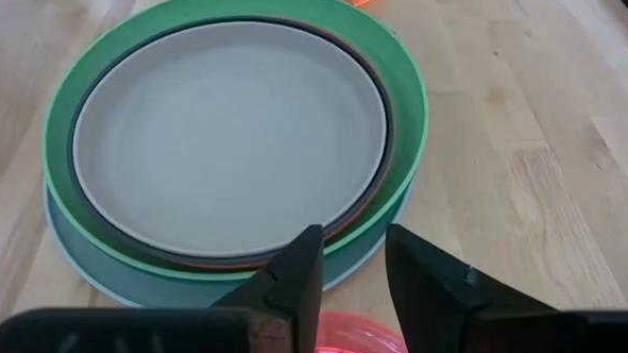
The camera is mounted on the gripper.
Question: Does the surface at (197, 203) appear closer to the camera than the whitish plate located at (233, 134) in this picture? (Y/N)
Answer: Y

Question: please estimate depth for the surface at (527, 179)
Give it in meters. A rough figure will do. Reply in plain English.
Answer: The camera is separated from the surface at (527, 179) by 0.25 m.

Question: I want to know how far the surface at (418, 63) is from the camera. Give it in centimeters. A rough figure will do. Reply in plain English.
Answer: The depth of the surface at (418, 63) is 32 cm.

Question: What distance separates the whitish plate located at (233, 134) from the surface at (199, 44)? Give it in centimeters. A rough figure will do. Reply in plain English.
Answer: The distance separating the whitish plate located at (233, 134) and the surface at (199, 44) is roughly 8 cm.

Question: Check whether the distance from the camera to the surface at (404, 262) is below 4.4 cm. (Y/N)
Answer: N

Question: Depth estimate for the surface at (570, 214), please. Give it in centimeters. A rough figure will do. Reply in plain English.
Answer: The surface at (570, 214) lies at roughly 24 cm from the camera.

